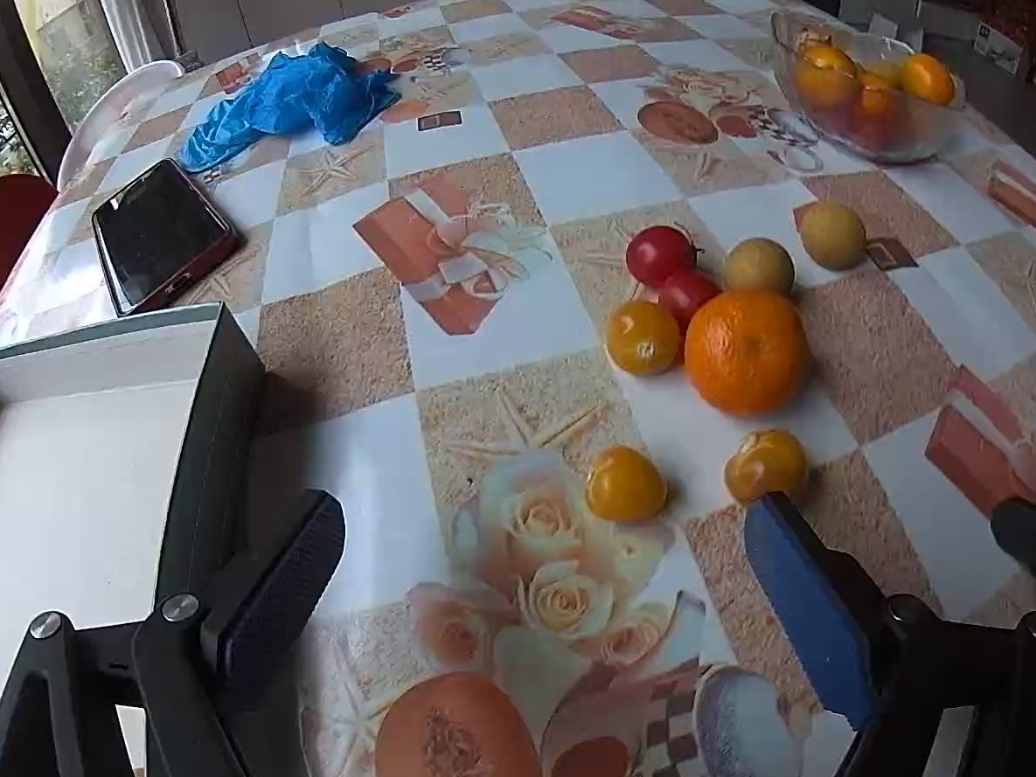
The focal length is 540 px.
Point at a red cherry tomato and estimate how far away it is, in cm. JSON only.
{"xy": [657, 251], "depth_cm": 18.2}
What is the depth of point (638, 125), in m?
0.27
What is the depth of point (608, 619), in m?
0.12
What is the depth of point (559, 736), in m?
0.11
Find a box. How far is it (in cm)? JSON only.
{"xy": [98, 456], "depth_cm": 15.8}
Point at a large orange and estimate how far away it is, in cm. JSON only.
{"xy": [744, 345], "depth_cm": 13.9}
